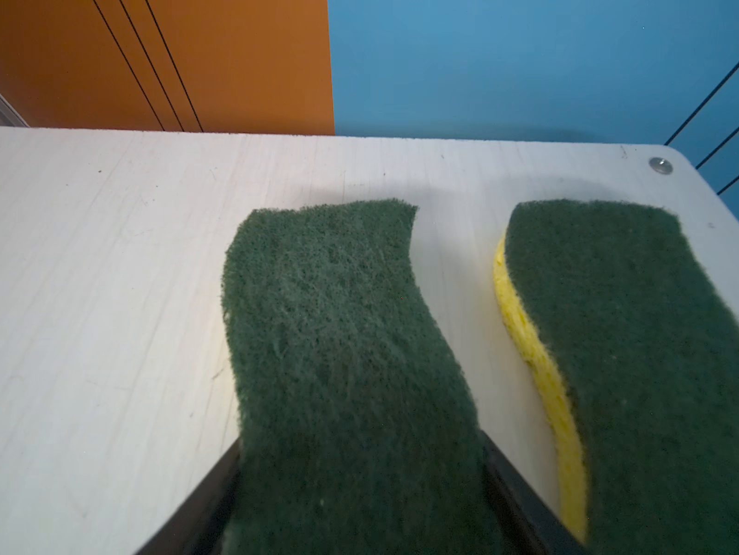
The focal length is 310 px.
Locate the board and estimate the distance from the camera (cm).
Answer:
(78, 288), 12.8 cm

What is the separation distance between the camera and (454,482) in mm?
75

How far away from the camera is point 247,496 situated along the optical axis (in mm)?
73

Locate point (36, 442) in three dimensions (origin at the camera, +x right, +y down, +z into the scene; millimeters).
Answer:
(-106, 49, 100)

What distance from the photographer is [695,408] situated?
0.285 feet

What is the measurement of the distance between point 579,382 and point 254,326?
9.9 centimetres

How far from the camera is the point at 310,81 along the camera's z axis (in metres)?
0.33

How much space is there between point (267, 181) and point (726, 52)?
33.4 cm

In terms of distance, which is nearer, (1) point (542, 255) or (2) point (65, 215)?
(1) point (542, 255)

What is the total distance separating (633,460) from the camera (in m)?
0.08

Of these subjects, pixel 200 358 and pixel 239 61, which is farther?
pixel 239 61

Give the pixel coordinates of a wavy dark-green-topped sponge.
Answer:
(335,335)

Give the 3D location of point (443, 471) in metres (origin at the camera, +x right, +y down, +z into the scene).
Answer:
(0.018, 0.043, 0.076)

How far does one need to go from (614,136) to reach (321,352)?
13.43 inches

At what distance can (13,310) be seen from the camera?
12.2 centimetres

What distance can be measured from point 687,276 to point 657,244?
14mm

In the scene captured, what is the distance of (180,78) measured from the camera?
0.38 meters

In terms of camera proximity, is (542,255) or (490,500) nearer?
(490,500)

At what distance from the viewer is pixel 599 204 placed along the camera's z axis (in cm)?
12.7
